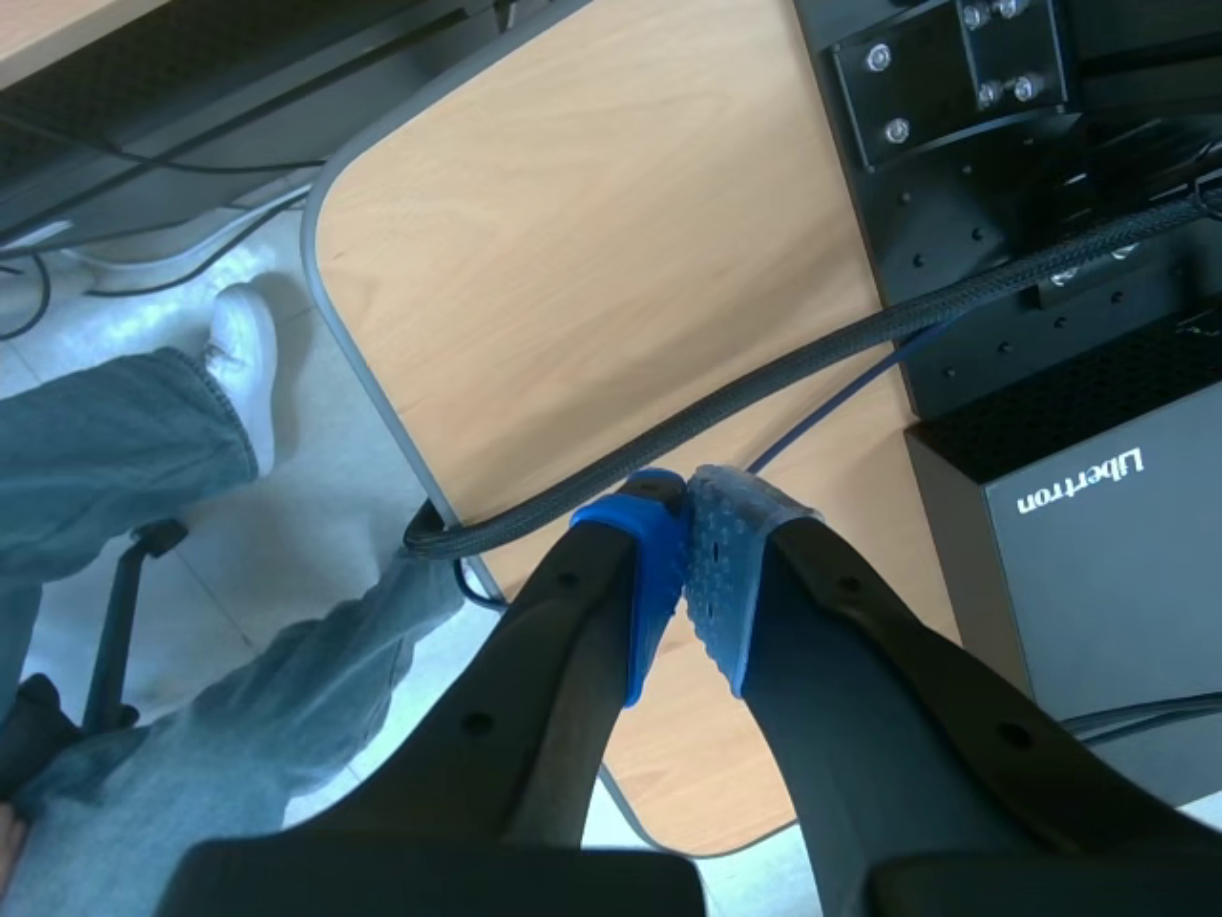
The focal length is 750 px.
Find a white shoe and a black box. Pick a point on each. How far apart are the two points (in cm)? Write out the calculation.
White shoe: at (239, 354), depth ≈ 93.7 cm
Black box: at (1072, 488), depth ≈ 32.8 cm
Difference across the image ≈ 69.2 cm
Depth difference = 93.7 - 32.8 = 60.9 cm
Distance = sqrt(difference across the image^2 + depth difference^2) = sqrt(69.2^2 + 60.9^2) = 92.2 cm
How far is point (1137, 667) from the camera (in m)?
0.37
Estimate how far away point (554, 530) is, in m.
0.40
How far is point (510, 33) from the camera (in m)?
0.30
